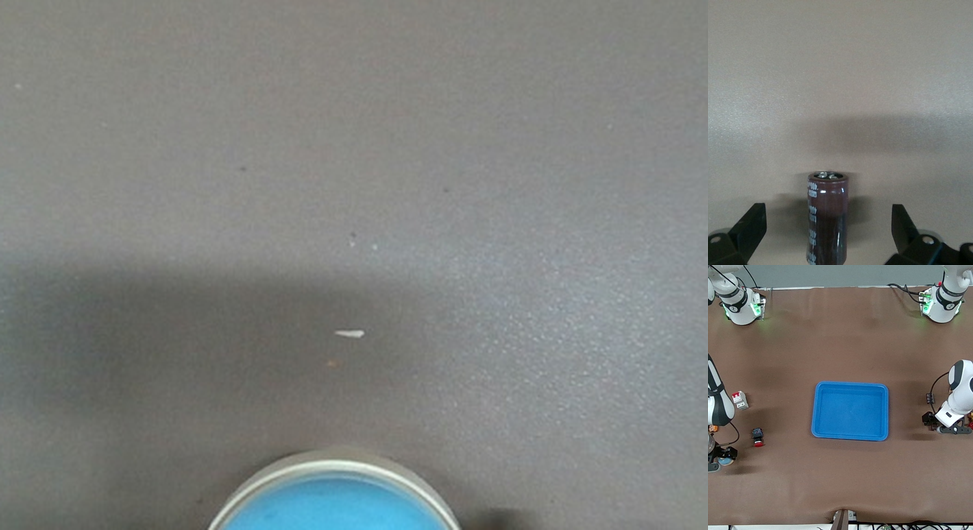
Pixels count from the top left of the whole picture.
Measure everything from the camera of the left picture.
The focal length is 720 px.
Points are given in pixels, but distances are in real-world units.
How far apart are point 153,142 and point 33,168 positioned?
0.029 meters

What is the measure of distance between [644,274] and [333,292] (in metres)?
0.074

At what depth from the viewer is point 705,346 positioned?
16.5 cm

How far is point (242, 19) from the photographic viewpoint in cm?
17.4

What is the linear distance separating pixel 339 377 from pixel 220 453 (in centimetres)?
3.2

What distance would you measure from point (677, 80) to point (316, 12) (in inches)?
3.49

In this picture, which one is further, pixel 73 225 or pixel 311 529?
pixel 73 225

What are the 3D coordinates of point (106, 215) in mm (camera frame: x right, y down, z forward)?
(-58, -11, 171)

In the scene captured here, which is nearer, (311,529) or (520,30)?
(311,529)

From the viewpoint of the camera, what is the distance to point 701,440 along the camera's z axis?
0.163m

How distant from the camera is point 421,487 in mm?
158

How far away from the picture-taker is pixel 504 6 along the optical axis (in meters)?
0.173

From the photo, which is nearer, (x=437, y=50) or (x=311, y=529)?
(x=311, y=529)

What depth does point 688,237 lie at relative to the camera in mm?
167

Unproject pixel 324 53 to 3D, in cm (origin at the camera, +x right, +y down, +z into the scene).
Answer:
(-0.7, -5.0, 17.3)

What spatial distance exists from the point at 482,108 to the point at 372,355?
0.065 m

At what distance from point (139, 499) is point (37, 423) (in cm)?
2.9

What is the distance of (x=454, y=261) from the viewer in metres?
0.168

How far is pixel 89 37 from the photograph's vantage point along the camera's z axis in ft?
0.574

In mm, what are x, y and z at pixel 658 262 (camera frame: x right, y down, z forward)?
(73, 0, 167)

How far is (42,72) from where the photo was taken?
174 millimetres
